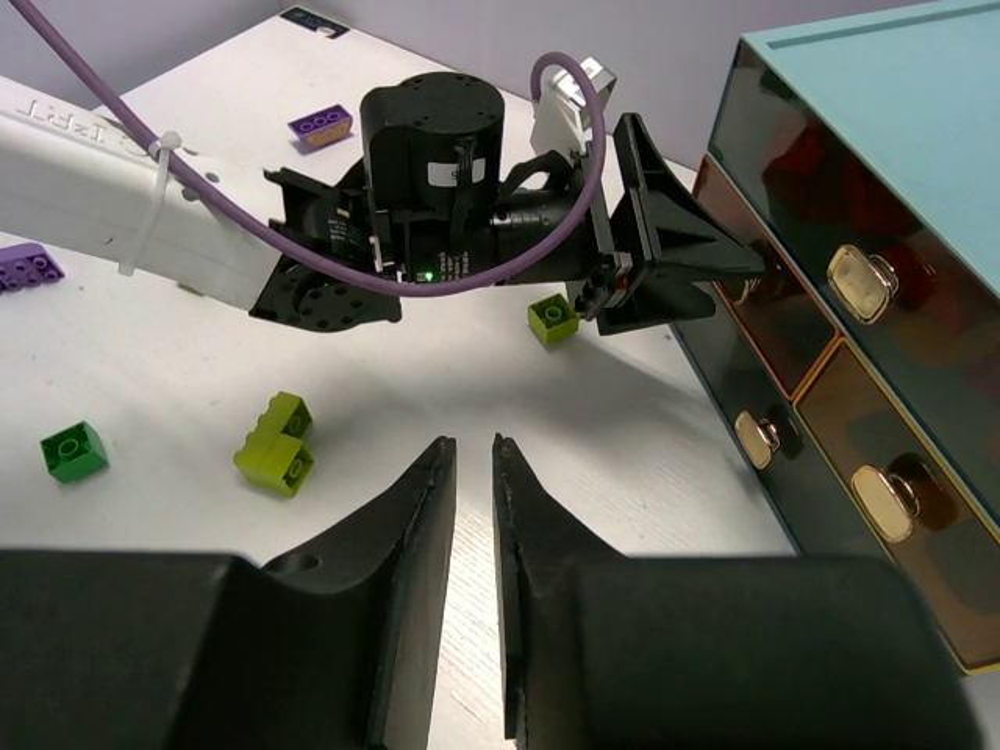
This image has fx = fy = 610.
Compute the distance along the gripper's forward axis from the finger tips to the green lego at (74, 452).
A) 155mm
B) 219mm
A

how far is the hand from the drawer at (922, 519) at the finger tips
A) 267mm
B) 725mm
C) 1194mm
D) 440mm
A

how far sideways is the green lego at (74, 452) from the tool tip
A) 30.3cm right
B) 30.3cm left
B

